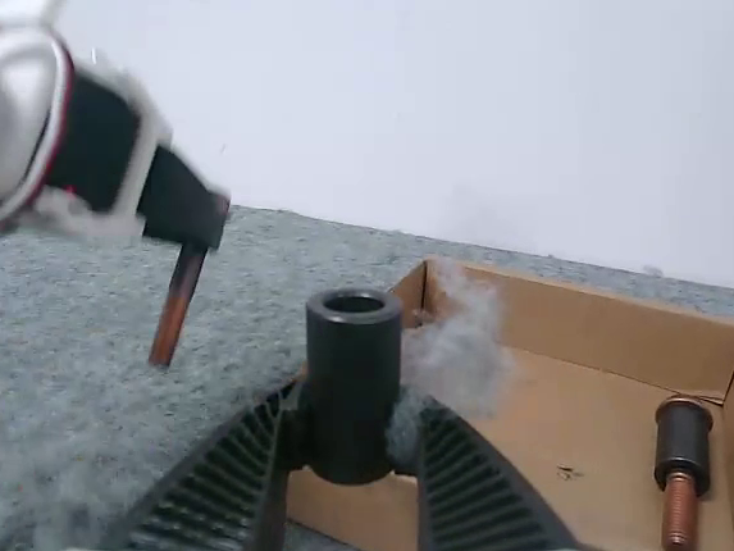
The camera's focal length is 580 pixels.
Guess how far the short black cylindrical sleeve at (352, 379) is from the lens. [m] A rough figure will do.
That's 0.11 metres.
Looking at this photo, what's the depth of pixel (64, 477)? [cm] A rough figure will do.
Approximately 22 centimetres.
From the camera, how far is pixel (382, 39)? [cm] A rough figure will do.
Depth: 49 centimetres.
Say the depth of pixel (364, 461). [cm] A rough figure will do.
12 centimetres from the camera.
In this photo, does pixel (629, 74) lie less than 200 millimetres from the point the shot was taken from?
no
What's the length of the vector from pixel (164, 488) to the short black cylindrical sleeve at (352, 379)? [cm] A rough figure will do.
About 4 centimetres, straight-line.
